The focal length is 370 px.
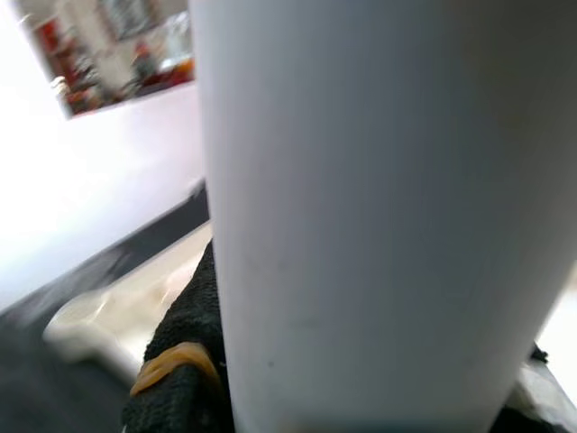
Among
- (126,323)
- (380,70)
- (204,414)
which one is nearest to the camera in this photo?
(380,70)

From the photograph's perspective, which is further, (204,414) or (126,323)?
(126,323)

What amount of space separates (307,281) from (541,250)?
0.112ft

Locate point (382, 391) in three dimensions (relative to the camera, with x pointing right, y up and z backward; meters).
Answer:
(0.016, -0.030, -0.061)

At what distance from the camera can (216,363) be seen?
69 mm

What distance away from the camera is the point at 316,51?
4.3 centimetres

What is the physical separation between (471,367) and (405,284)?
0.02 m

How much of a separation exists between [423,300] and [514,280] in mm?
14

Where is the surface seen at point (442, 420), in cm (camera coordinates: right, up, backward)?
(2.7, -3.7, -6.4)

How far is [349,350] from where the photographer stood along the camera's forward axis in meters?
0.06

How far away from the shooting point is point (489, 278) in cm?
5.2

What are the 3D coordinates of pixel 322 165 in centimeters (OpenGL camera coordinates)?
(0.4, 0.6, -4.8)

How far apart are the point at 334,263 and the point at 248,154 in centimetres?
2.0

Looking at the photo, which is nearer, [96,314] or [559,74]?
[559,74]

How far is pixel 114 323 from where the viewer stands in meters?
0.34

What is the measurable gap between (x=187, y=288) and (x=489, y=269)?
0.185 ft

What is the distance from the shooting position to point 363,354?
5.8 centimetres

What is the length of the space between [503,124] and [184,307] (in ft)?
0.20

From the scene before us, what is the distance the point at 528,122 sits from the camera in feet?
0.14

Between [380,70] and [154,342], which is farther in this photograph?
[154,342]

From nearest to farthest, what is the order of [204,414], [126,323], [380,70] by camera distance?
[380,70], [204,414], [126,323]

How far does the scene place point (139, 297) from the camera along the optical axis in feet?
1.20

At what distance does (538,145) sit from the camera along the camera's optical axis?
0.148 ft
